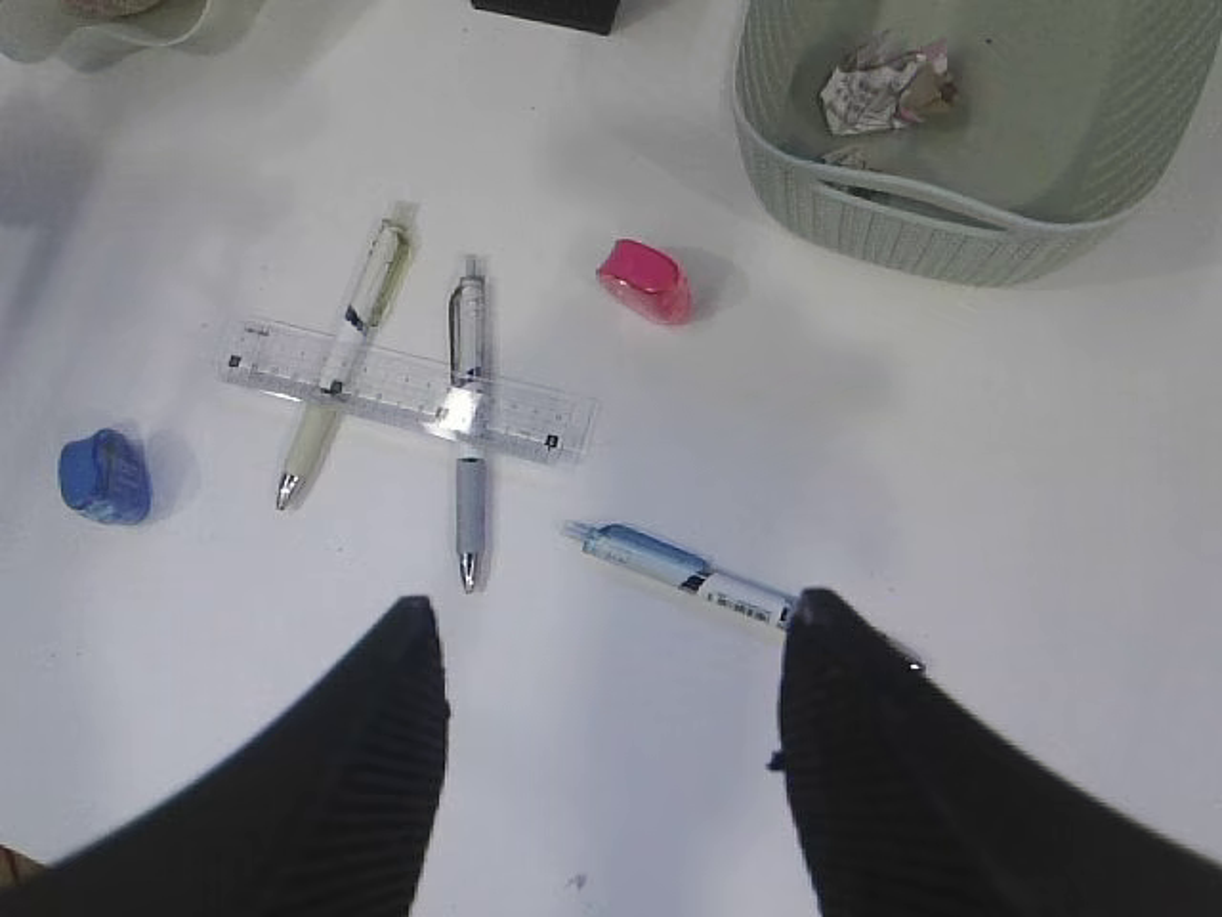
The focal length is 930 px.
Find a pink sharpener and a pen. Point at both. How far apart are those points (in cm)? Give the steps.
Pink sharpener: at (638, 276), depth ≈ 37.8 cm
Pen: at (375, 287), depth ≈ 42.4 cm
Offset across the image ≈ 11.8 cm
Depth offset = 42.4 - 37.8 = 4.6 cm
Straight-line distance = √(offset across the image² + depth offset²) = √(11.8² + 4.6²) = 12.7 cm
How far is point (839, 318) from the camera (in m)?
0.397
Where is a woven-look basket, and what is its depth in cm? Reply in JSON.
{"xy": [1079, 90], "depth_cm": 40.1}
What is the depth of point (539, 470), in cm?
40.0
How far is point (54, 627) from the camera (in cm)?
41.5
